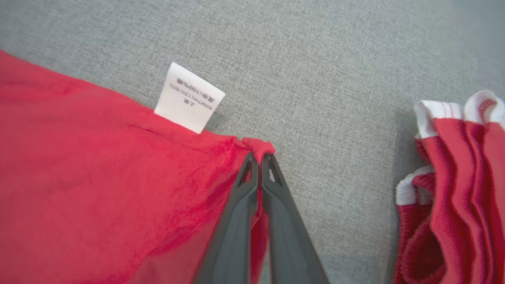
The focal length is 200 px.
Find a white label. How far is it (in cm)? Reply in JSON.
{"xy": [189, 98], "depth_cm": 9.2}
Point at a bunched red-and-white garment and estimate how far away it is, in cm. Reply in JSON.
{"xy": [453, 189], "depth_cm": 9.8}
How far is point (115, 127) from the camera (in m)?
0.106
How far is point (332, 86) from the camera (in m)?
0.139
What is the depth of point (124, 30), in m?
0.123
